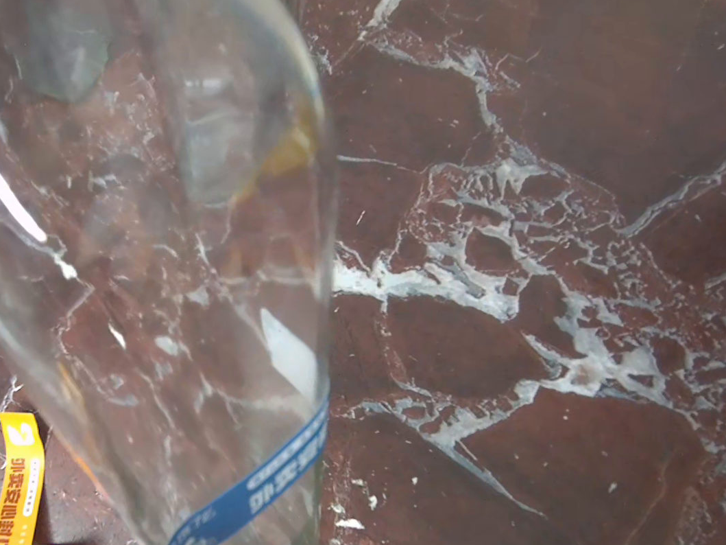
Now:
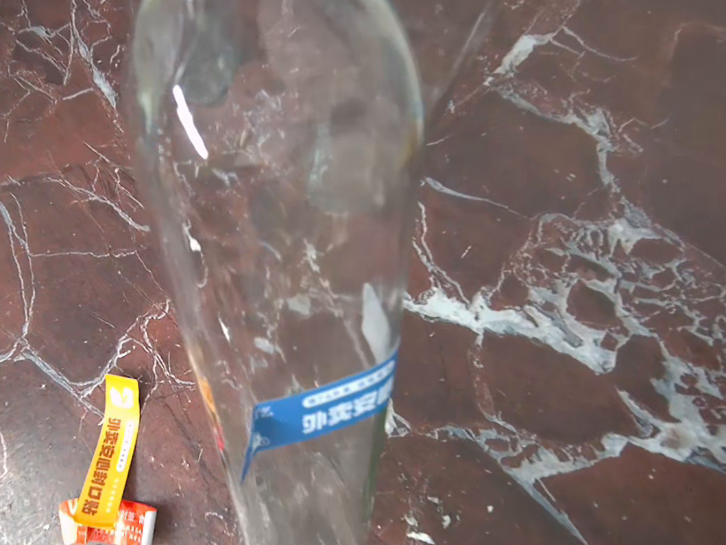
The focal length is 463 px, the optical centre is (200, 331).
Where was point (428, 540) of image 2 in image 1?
[358, 525]
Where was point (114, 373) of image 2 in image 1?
[10, 410]
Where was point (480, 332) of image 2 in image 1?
[384, 299]
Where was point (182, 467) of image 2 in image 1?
[96, 497]
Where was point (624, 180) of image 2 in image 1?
[506, 119]
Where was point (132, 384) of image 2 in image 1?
[29, 418]
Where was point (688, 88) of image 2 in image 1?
[556, 15]
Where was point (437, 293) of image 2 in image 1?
[336, 265]
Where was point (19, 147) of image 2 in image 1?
out of view
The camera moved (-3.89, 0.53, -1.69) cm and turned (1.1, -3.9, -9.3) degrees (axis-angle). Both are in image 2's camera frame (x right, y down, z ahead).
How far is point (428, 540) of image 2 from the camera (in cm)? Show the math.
In image 1: (358, 525)
Lens distortion: small, but non-square pixels can throw off triangulation
Depth by eye ≈ 22.6 cm
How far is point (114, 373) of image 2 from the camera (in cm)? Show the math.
In image 1: (10, 410)
Lens distortion: small
Corrected for the turn = (10, 410) rotated by (-1.1, 3.9, 9.3) degrees = (35, 388)
Parallax in x = 35 - 114 = -79 px
Pixels from centre = 35 - 200 = -165 px
Depth = (focal length * move right - pixels from centre * move ahead) / parallax = (463 * (-3.89) - (-165) * (-1.69)) / (-79) = (-1801.07 - 278.85) / (-79) = -2079.92 / (-79) = 26.3 cm
